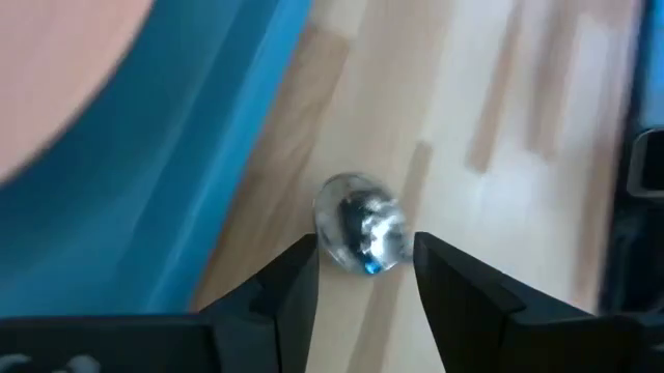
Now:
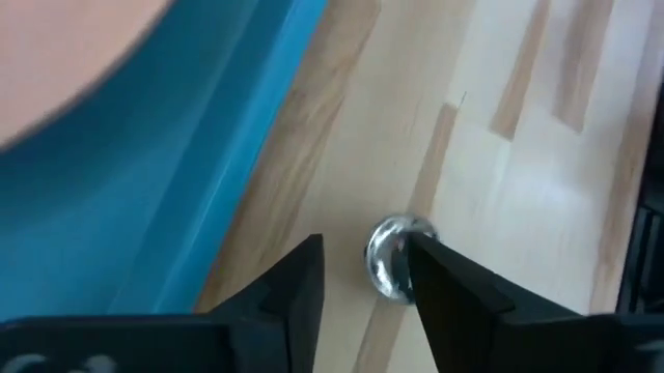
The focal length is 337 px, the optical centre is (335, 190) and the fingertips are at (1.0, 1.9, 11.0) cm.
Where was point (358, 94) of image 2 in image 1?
[331, 136]
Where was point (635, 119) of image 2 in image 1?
[600, 148]
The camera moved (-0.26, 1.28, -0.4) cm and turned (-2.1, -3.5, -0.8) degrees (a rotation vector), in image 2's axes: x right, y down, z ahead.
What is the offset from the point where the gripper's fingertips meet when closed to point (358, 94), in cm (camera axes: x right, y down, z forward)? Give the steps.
Same point in image 1: (331, 136)
Lens distortion: small
Without the rotation = (331, 136) rotated by (2.1, 3.5, 0.8) degrees = (352, 123)
Disparity in y = 123 − 94 = 29 px
Pixels from centre = 123 − 190 = -67 px
Depth = (focal length × move down − pixels from centre × move ahead) ÷ disparity = (337 × 1.28 − (-67) × (-0.4)) ÷ 29 = (431.36 − 26.8) ÷ 29 = 404.56 ÷ 29 = 14.0 cm
Right of the camera = (x − centre x) × depth ÷ focal length = (358 − 335) × 14.0 ÷ 337 = 1.0 cm
Down from the camera = (y − centre y) × depth ÷ focal length = (94 − 190) × 14.0 ÷ 337 = -4.0 cm
Offset = (right, down, depth) − fingertips = (1.0, -4.0, 14.0) − (1.0, 1.9, 11.0) = (0.0, -5.9, 3.0) cm
Between the fingers? no
